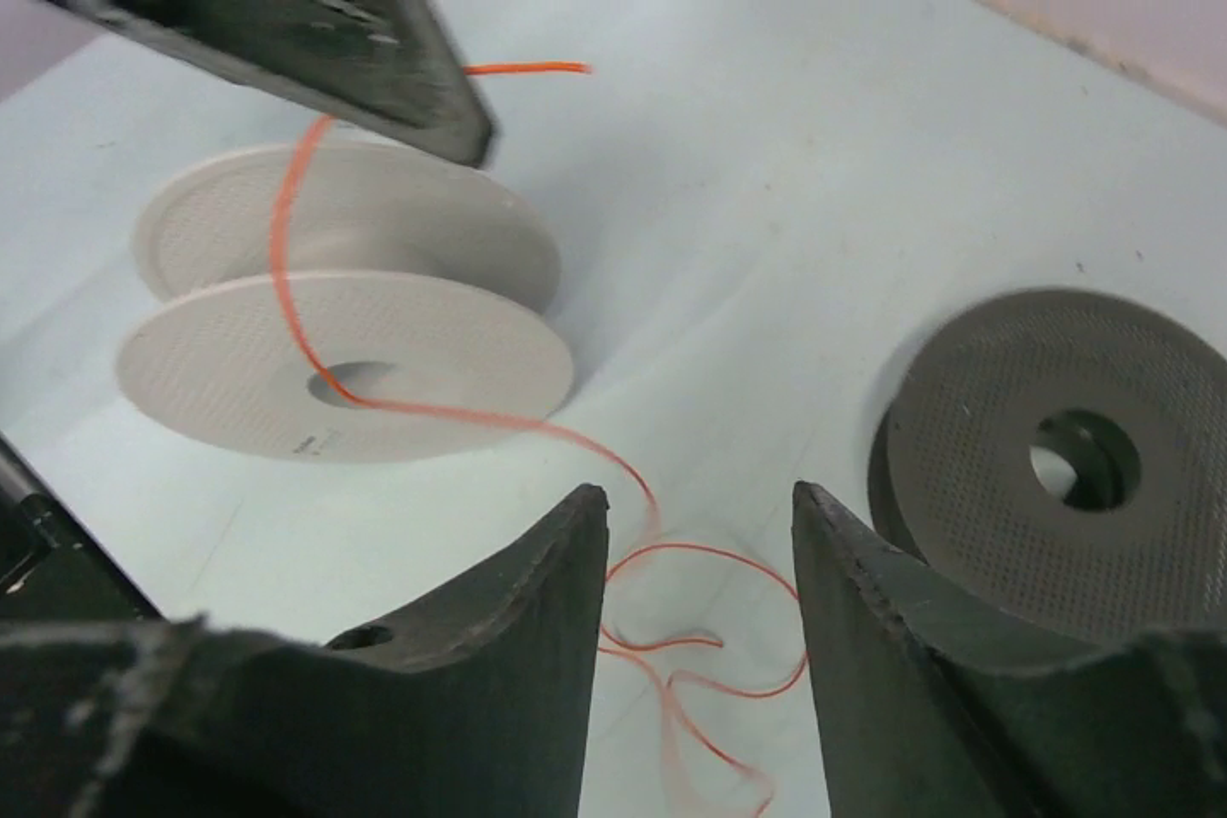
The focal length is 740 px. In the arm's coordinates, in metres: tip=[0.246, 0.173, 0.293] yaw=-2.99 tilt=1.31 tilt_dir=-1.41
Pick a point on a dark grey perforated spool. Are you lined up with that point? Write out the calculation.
Dark grey perforated spool: at (1169, 561)
Spot straight below the gripper: (718, 653)
Gap right in the image ≈ 0.217 m
Gap up in the image ≈ 0.033 m
Image right, in the arm's axes = (cos(yaw), sin(yaw)) = (cos(-2.99), sin(-2.99)) = (-0.989, -0.151)
Image up, in the arm's axes = (-sin(yaw), cos(yaw)) = (0.151, -0.989)
Move = gap right × image right + gap up × image up = 0.217 × (-0.989, -0.151) + 0.033 × (0.151, -0.989) = (-0.210, -0.065) m
Goal = tip + move = (0.246, 0.173) + (-0.210, -0.065) = (0.036, 0.108) m
Distance to move = √((-0.210)² + (-0.065)²) = 0.220 m
Lined up (within 0.02 m)? 0.220 ≥ 0.02, so no
